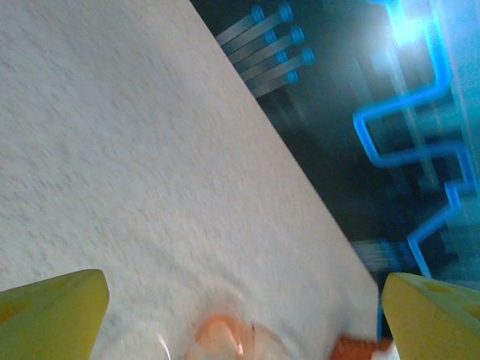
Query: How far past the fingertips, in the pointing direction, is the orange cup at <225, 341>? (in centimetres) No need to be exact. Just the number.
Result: 18
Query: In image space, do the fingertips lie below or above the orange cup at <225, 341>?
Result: Above.
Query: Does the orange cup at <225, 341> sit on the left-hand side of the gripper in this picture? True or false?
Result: True.
